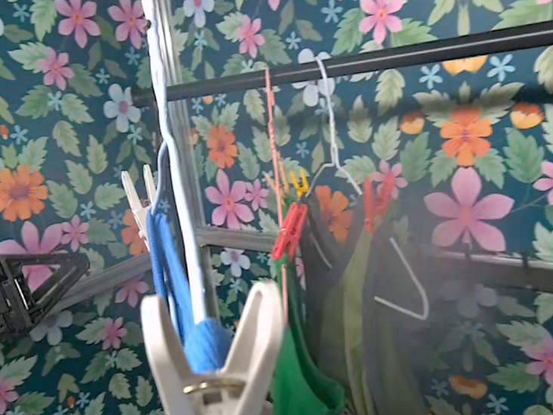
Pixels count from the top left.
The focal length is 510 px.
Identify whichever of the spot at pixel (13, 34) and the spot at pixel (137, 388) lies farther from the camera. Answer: spot at pixel (137, 388)
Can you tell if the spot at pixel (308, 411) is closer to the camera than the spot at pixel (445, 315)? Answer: Yes
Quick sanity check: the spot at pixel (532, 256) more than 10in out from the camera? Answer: Yes
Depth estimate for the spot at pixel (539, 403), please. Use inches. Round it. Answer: 33
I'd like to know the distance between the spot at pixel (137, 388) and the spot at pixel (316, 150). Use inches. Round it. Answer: 25
